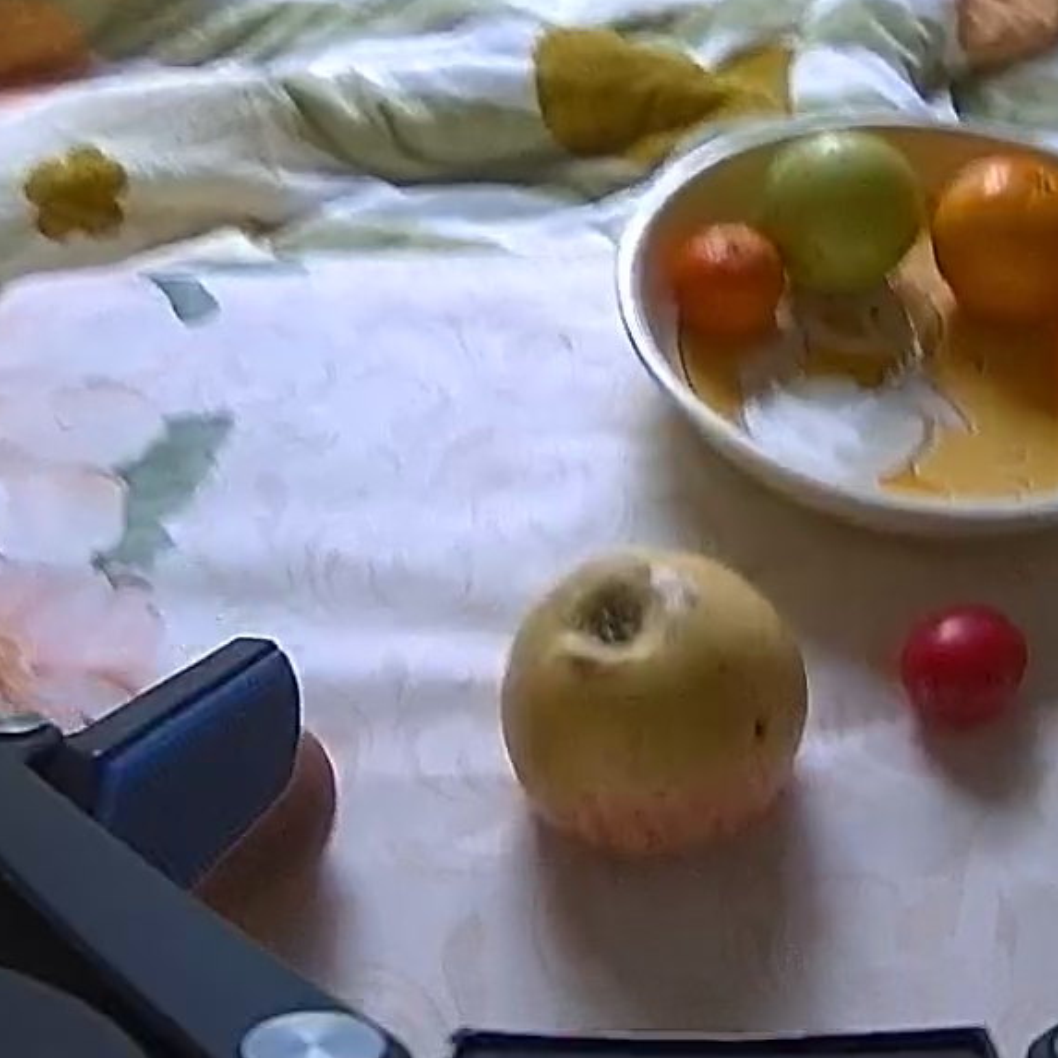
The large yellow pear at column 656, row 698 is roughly 67 millimetres across.
